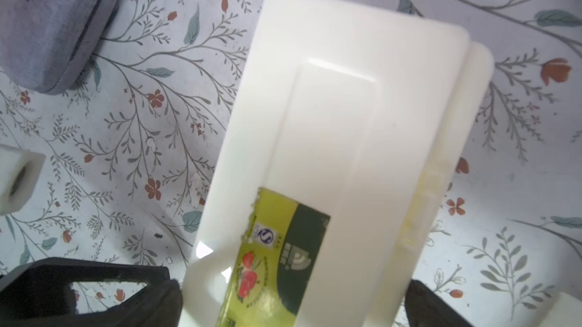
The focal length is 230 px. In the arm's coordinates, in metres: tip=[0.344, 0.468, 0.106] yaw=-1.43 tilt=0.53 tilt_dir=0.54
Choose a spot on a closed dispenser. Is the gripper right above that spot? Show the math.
Closed dispenser: pixel (341, 123)
Going straight down, the gripper lands at: (295, 294)
Error right in the picture ≈ 0.018 m
Error up in the picture ≈ 0.065 m
Picture right, in the arm's axes = (cos(yaw), sin(yaw)) = (cos(-1.43), sin(-1.43)) = (0.140, -0.990)
Picture up, in the arm's axes = (-sin(yaw), cos(yaw)) = (0.990, 0.140)
Move = error right * picture right + error up * picture up = 0.018 * (0.140, -0.990) + 0.065 * (0.990, 0.140) = (0.067, -0.009) m
Goal = tip + move = (0.344, 0.468) + (0.067, -0.009) = (0.411, 0.459) m
Distance to move = sqrt(0.067^2 + (-0.009)^2) = 0.068 m
Lined up (within 0.02 m)? 0.068 >= 0.02, so no
